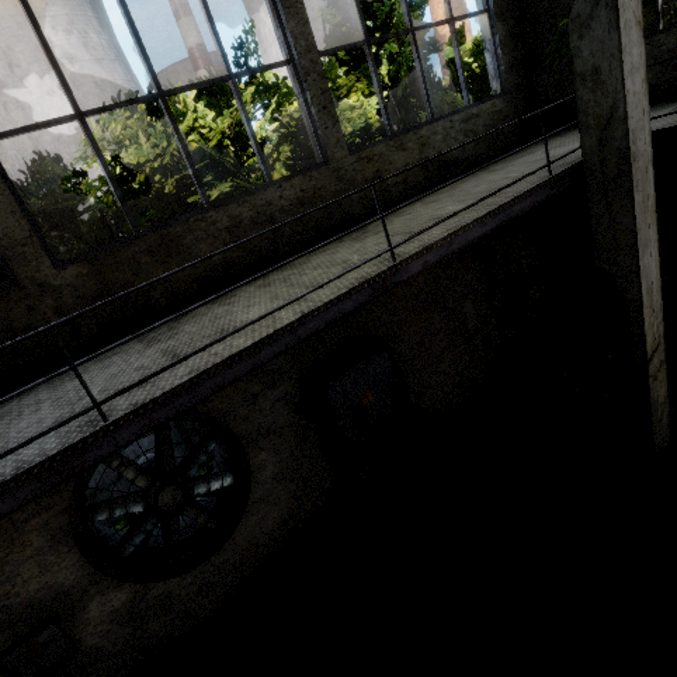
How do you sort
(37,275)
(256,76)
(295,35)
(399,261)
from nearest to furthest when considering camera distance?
1. (399,261)
2. (37,275)
3. (295,35)
4. (256,76)

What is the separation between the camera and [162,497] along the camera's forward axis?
5294 millimetres

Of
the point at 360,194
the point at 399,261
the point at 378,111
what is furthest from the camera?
the point at 378,111

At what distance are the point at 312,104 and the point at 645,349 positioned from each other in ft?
17.0

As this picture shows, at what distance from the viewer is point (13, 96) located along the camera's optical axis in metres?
58.3

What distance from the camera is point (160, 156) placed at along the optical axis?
34.5ft

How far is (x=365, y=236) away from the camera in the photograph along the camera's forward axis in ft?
18.2

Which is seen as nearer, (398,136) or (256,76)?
(398,136)

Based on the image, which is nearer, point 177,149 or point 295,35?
point 295,35

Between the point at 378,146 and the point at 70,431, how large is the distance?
226 inches

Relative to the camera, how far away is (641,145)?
500 cm

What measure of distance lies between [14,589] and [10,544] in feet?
1.73

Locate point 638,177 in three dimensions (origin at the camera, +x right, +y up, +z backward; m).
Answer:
(3.14, 1.69, -5.05)

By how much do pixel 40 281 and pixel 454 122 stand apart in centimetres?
654

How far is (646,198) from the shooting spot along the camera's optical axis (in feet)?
17.1

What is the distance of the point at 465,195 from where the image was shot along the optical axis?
5.77 metres

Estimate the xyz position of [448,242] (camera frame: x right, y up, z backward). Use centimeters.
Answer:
(102, 90, -437)

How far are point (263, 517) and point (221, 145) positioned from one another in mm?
8266

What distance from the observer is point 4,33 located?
2208 inches

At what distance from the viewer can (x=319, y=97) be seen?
6103 mm

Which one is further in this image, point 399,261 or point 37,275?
point 37,275

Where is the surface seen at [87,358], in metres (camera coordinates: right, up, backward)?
(-1.49, -0.12, -2.56)

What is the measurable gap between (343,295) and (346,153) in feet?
11.9
